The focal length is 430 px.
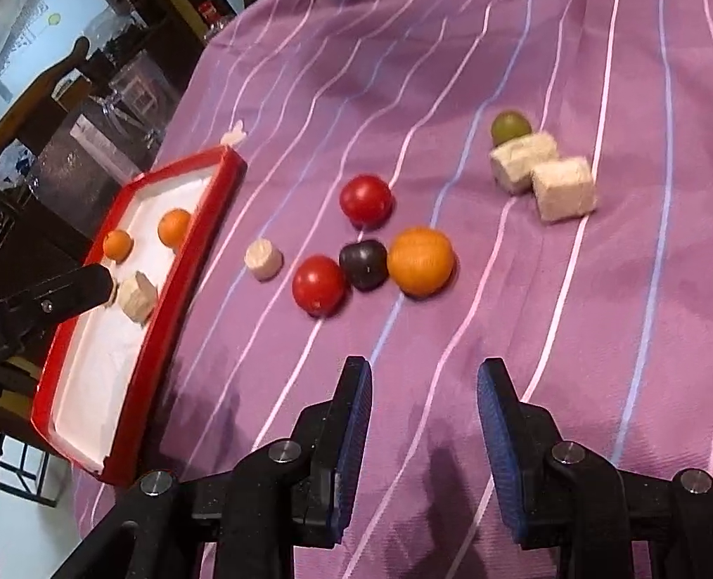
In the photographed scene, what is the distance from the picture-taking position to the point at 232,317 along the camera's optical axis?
291 millimetres

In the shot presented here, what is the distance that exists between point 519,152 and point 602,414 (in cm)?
14.0

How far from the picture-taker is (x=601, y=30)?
248 mm

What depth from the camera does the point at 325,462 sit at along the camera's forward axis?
7.8 cm

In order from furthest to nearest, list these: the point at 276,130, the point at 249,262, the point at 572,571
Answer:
the point at 276,130, the point at 249,262, the point at 572,571

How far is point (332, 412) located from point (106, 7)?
6.086 feet

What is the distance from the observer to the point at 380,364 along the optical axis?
0.713ft

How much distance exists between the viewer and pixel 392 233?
25.7 centimetres

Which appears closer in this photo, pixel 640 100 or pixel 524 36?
pixel 640 100

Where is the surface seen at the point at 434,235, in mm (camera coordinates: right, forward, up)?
(39, 215, 27)

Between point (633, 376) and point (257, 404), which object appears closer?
point (633, 376)

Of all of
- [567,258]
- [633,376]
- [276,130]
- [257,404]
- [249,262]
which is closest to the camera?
[633,376]

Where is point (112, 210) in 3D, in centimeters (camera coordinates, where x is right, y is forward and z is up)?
(-29.4, 45.3, 8.7)

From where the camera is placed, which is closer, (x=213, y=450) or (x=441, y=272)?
(x=441, y=272)

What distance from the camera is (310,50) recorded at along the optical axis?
1.376ft

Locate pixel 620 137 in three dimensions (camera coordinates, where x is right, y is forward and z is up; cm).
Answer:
(15.2, 20.7, 8.8)

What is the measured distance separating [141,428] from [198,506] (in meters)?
0.248

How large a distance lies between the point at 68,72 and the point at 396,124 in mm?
843

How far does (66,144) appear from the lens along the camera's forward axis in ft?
2.141

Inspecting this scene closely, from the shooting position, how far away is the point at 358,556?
173 mm

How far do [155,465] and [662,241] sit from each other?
339 millimetres

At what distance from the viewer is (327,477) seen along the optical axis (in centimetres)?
7.5

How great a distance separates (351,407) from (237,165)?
32.6 cm
